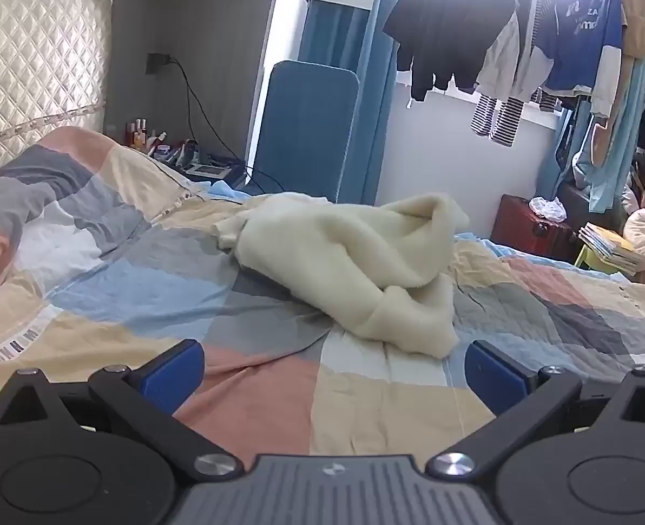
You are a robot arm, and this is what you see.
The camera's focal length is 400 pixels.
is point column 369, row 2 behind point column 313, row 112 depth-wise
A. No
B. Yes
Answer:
B. Yes
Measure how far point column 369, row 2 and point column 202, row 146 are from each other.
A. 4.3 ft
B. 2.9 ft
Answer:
A. 4.3 ft
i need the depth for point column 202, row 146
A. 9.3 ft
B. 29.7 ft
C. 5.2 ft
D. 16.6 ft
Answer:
C. 5.2 ft
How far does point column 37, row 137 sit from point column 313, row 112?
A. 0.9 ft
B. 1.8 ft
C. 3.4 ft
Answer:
C. 3.4 ft
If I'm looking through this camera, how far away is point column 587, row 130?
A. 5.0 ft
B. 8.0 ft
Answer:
A. 5.0 ft
